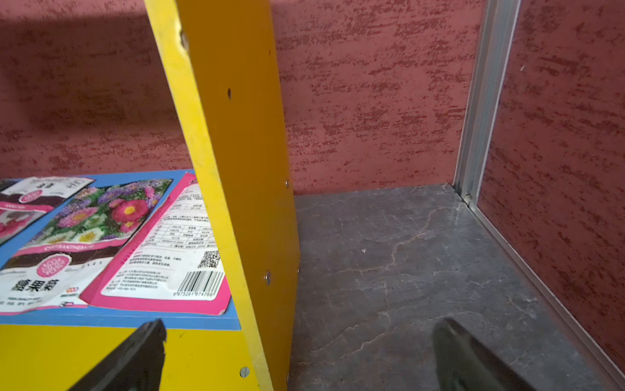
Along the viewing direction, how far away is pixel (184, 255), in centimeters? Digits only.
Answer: 23.3
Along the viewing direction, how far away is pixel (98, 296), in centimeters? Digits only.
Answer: 20.4
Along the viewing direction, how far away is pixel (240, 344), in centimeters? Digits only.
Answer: 31.0
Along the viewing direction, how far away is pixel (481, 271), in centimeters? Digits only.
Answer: 38.8
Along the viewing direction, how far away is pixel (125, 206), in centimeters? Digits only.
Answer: 29.6
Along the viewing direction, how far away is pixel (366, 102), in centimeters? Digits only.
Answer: 49.4
